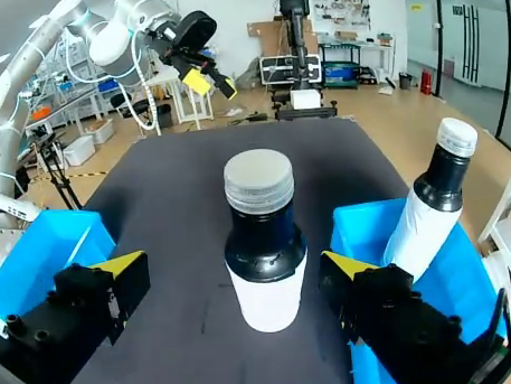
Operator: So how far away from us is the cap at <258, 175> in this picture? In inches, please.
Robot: ~5.1 inches
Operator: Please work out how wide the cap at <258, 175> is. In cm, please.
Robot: ~3.8 centimeters
